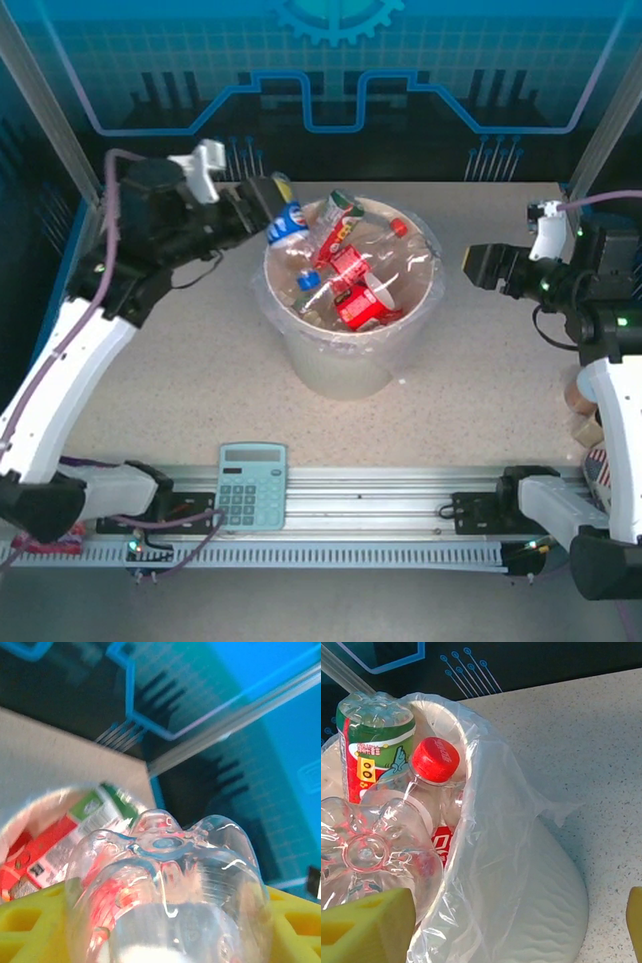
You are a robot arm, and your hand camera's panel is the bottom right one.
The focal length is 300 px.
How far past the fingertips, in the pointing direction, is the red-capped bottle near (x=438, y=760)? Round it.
Around 0.12 meters.
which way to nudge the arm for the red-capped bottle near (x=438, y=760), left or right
Left.
